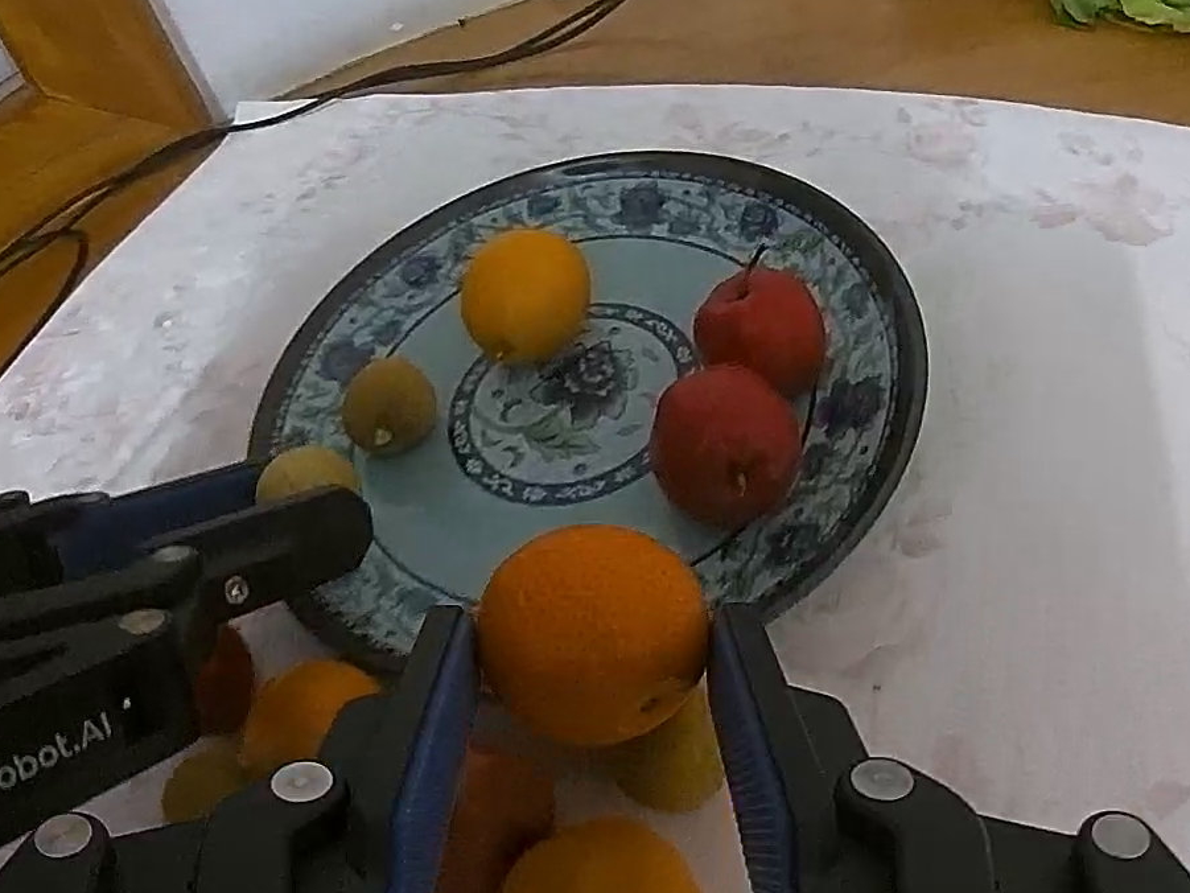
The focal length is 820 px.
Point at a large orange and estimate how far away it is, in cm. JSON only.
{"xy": [593, 636], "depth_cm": 10.7}
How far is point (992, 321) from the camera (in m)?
0.20
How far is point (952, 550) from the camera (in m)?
0.16
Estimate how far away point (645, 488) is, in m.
0.19
